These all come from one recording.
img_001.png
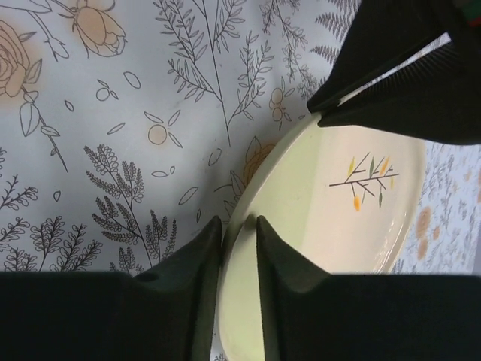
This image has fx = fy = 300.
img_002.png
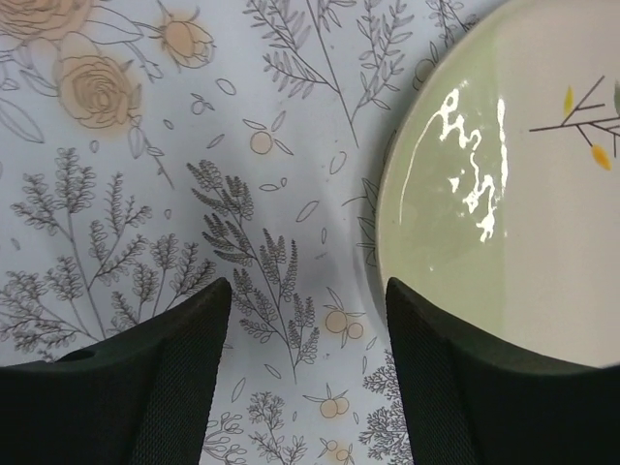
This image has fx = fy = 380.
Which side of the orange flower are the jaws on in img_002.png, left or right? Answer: right
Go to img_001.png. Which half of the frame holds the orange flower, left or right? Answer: left
